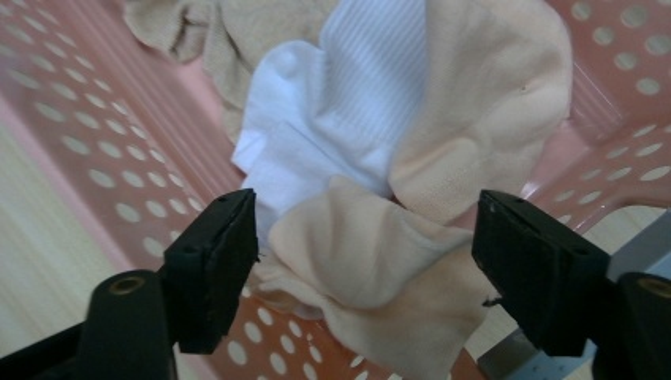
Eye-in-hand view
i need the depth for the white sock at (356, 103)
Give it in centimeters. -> 16.0 cm or so.
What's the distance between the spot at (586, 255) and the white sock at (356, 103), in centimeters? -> Roughly 11.6 cm.
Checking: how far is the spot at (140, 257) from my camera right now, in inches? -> About 4.2 in.
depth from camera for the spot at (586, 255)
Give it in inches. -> Depth: 2.5 in.
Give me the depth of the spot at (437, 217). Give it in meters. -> It's 0.152 m away.
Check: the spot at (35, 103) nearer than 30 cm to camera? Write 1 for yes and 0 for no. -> 1
